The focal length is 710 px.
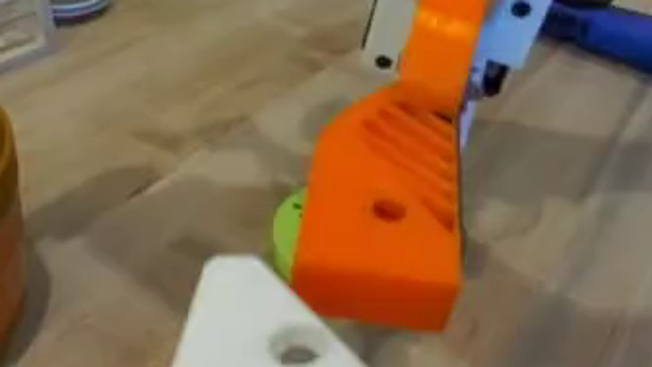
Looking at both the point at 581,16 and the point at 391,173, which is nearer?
the point at 391,173

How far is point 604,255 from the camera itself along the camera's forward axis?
41.4 cm

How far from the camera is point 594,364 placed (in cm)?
35.1

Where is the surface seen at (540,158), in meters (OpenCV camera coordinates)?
(0.152, -0.018, 0.489)

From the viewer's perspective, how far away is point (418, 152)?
0.554 ft

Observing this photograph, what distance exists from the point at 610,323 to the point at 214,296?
1.010 feet

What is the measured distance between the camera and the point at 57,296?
364mm

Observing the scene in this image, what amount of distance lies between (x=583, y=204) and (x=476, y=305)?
0.126m

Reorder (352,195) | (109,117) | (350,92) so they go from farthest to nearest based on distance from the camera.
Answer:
(350,92)
(109,117)
(352,195)

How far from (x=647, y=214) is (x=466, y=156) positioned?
0.125 m

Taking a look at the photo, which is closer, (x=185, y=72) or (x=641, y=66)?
(x=185, y=72)

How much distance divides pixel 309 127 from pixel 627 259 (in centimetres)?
22.7

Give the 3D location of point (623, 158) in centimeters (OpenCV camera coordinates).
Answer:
(21.6, -1.8, 49.7)

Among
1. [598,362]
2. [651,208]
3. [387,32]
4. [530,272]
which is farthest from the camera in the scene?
[651,208]

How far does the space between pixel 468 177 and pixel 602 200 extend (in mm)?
90

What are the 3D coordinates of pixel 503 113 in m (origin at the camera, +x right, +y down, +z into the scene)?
(0.136, -0.054, 0.532)

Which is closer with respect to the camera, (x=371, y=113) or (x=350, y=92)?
(x=371, y=113)

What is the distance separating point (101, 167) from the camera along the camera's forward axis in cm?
44.4

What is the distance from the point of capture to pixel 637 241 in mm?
427

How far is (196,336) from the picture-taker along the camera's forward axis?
0.119 m

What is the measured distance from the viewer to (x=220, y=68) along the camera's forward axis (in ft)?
1.801

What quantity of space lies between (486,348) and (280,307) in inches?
10.08

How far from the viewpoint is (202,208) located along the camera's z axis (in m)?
0.422
